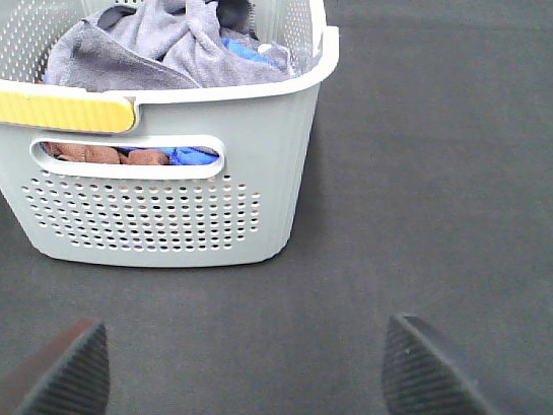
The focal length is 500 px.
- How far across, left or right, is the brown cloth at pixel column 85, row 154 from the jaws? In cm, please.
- Roughly 13.3 centimeters to the left for the brown cloth at pixel column 85, row 154.
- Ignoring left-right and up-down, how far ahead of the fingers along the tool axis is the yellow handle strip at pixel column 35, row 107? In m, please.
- The yellow handle strip at pixel column 35, row 107 is 0.182 meters ahead.
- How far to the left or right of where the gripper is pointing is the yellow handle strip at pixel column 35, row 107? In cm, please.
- Around 11.3 centimeters to the left.
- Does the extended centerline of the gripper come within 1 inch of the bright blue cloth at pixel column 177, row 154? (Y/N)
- N
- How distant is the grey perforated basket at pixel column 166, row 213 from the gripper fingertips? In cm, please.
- About 25.0 centimeters from the grey perforated basket at pixel column 166, row 213.
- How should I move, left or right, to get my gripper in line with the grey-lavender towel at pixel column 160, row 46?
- Left, that's it.
